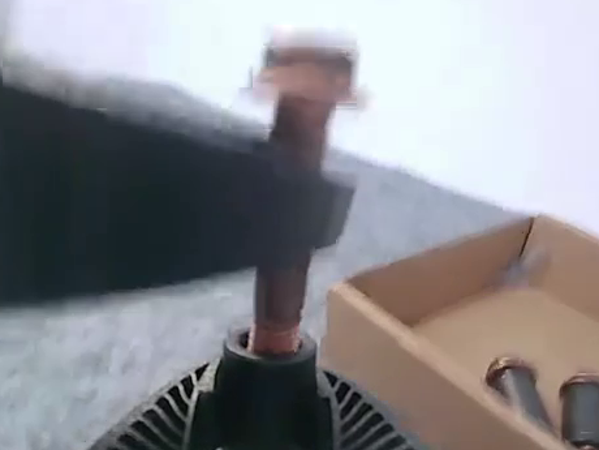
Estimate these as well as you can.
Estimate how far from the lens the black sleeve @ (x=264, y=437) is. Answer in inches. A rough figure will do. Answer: Approx. 5 inches
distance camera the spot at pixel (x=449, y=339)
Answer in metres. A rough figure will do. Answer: Approx. 0.28 metres
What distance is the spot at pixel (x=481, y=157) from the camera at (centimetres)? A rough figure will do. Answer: Approx. 45 centimetres
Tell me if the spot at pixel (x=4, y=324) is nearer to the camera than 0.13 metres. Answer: No
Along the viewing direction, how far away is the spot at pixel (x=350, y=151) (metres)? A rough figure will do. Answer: Approx. 0.53 metres
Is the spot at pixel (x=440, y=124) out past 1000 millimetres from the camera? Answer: No
